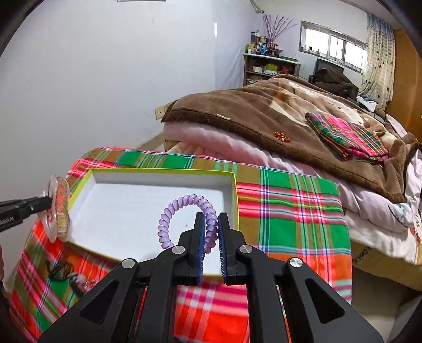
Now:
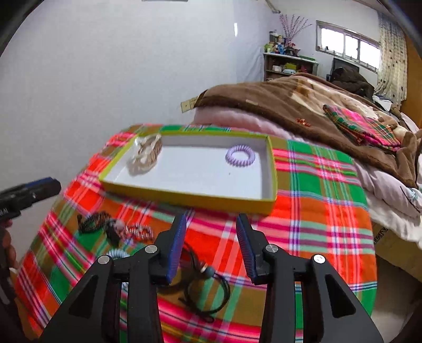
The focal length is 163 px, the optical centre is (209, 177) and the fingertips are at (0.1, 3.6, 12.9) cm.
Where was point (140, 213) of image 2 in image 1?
[98, 267]
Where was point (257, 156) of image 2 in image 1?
[221, 197]
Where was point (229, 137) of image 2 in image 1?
[189, 175]
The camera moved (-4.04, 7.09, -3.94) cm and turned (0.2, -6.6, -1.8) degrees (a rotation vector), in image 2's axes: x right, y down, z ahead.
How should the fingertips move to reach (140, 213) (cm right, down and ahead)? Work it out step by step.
Match in image 1: (98, 267)
Lens distortion: too large to triangulate
Depth ≈ 21.9 cm
Right of the camera ≈ -10.1 cm
Down from the camera ≈ 5.3 cm
Offset = (right, down, depth) - fingertips = (-10.1, 5.3, 21.9) - (0.1, 3.6, 12.9) = (-10.2, 1.7, 9.0) cm
Between the fingers? no
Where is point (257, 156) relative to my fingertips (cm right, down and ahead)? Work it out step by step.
Match in image 1: (221, 197)
Lens distortion: small
Corrected for the turn = (221, 197) rotated by (-0.2, 6.6, 1.8) degrees = (239, 199)
Disparity in y = 199 - 156 = 43 px
Pixels from centre = 199 - 177 = 22 px
Depth = (focal length * move down - pixels from centre * move ahead) / disparity = (163 * 7.09 - 22 * (-3.94)) / 43 = (1155.67 - (-86.68)) / 43 = 1242.35 / 43 = 28.9 cm
Right of the camera ≈ 8.8 cm
Down from the camera ≈ -3.9 cm
Offset = (right, down, depth) - fingertips = (8.8, -3.9, 28.9) - (0.1, 3.6, 12.9) = (8.7, -7.5, 16.0) cm
Between the fingers? no
